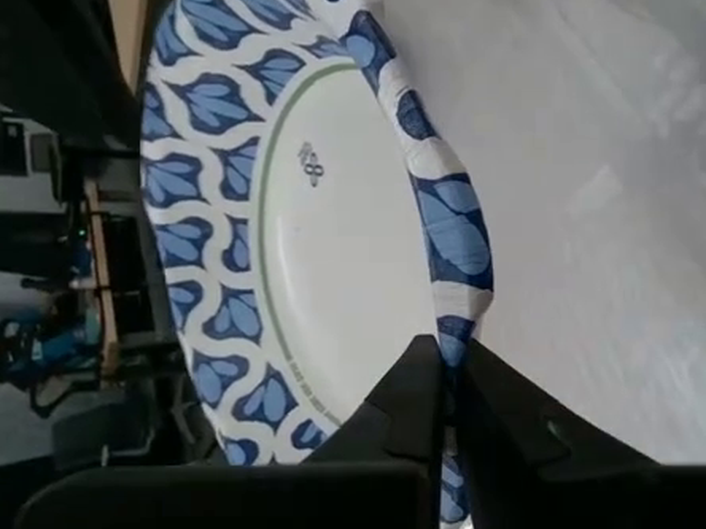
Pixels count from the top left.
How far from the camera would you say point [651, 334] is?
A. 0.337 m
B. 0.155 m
A. 0.337 m
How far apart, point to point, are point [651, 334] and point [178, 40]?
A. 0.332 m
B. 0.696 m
A. 0.332 m
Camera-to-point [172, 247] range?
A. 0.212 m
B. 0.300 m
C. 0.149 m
A. 0.212 m
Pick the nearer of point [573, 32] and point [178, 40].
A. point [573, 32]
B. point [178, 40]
B. point [178, 40]
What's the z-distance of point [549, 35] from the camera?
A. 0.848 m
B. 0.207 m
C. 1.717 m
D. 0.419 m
D. 0.419 m
